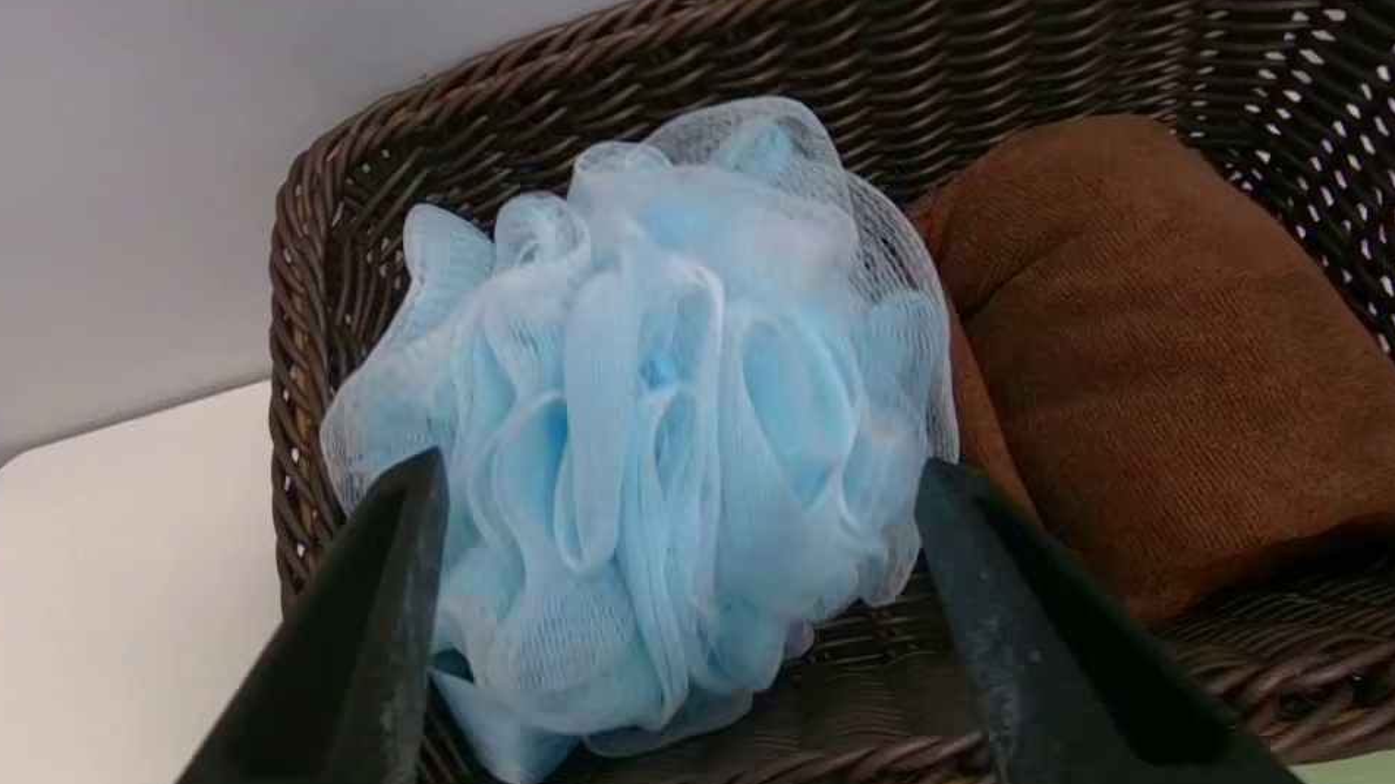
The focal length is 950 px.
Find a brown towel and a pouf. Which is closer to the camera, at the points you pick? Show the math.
Brown towel: at (1202, 367), depth ≈ 20.2 cm
Pouf: at (642, 424), depth ≈ 17.4 cm
Compare the depths: 17.4 < 20.2
Closer to the camera: pouf
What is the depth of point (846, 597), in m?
0.199
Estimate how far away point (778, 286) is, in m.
0.181
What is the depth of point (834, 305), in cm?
18.5
